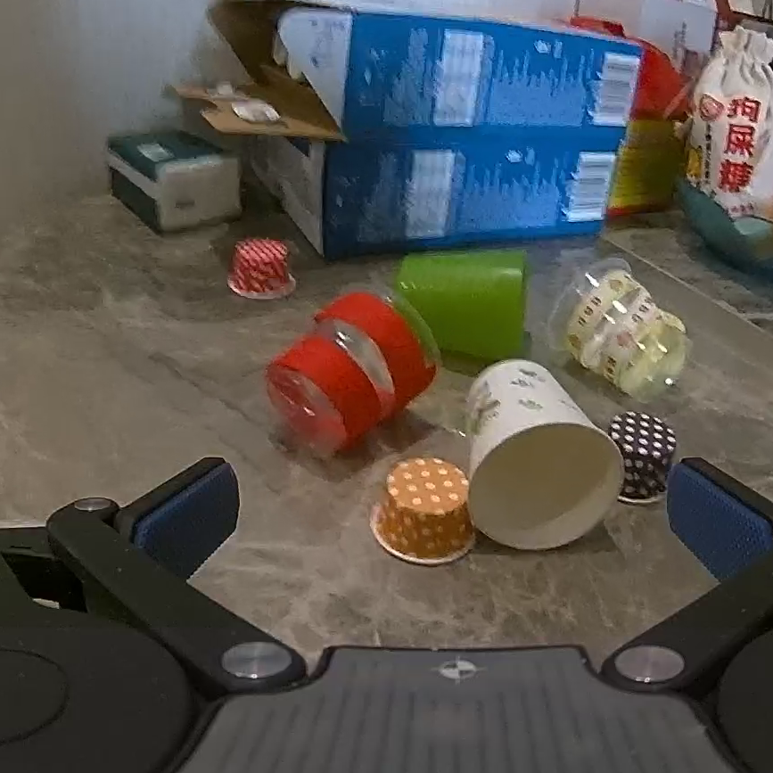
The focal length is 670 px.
Q: Which is longer in reality, the orange dotted cup at (418, 518) or the white paper cup at (547, 473)? Answer in JSON.
A: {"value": "white paper cup"}
Q: The orange dotted cup at (418, 518): which way does the white paper cup at (547, 473) have to move to get there, right or left? Answer in JSON.
A: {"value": "left"}
Q: vertically in the picture, does the green cup at (468, 296) go down or up to reach the white paper cup at (547, 473)? Answer in JSON.
A: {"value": "down"}
Q: With the green cup at (468, 296) as the destination, does the orange dotted cup at (418, 518) travel closer to the camera or farther from the camera? Answer in JSON.
A: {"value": "farther"}
